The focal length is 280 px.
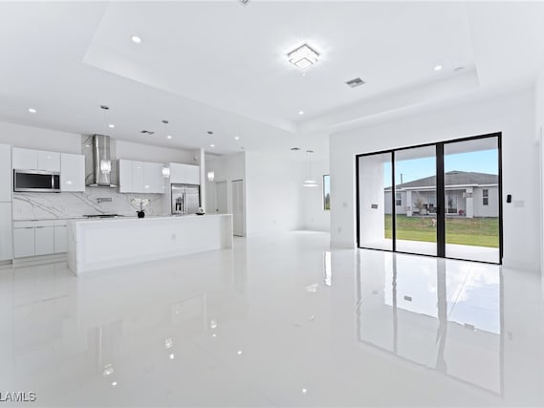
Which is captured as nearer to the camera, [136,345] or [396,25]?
[136,345]

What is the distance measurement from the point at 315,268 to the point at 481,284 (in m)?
2.36

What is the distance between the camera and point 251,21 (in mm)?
3142

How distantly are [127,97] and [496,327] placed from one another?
18.8ft

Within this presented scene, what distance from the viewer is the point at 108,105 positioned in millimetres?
5041

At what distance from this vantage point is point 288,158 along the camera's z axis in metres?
10.7

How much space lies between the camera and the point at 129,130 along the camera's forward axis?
666cm

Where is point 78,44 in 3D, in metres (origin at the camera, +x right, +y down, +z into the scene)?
(-2.19, -1.81, 3.21)

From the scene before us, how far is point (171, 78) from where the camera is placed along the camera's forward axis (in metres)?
4.44

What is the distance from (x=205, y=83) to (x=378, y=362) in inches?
181

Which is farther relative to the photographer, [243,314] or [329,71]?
[329,71]

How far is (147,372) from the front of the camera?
1895mm

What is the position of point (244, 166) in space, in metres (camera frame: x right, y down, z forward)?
(-0.93, -1.25, 9.47)

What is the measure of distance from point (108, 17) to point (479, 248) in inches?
284

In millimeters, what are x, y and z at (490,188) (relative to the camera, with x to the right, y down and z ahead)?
(3964, -275, 5026)

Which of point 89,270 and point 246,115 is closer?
point 89,270

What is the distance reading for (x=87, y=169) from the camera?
695 cm

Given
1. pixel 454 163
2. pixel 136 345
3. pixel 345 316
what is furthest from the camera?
pixel 454 163

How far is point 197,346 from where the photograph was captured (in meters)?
2.22

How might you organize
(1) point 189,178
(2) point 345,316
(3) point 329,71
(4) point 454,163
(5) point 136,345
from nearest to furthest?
(5) point 136,345
(2) point 345,316
(3) point 329,71
(4) point 454,163
(1) point 189,178

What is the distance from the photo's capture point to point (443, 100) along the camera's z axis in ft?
16.1

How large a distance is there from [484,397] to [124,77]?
197 inches

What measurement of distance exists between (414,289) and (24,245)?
23.2 ft
